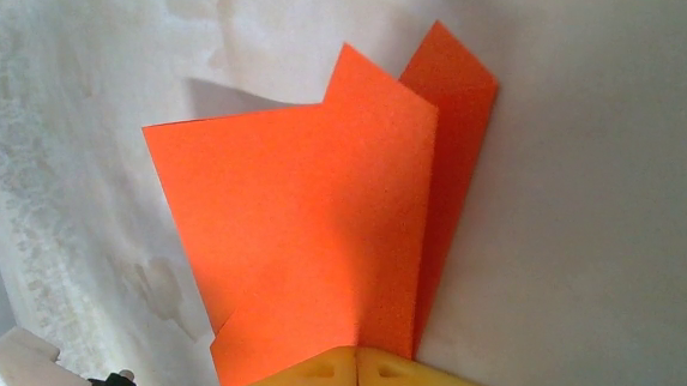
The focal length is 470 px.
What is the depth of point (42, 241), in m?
0.32
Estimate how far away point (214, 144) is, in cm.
9.8
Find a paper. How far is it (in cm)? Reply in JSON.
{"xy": [318, 212], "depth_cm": 8.4}
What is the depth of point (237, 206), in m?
0.10
